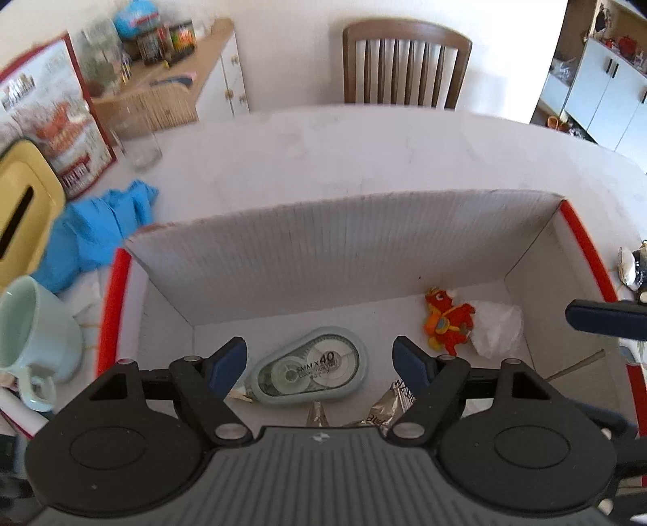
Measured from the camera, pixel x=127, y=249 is 145 mm away.
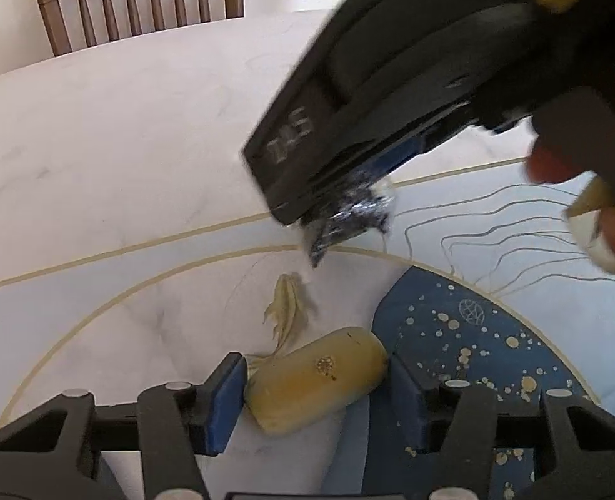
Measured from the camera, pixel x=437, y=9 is 70 mm away.
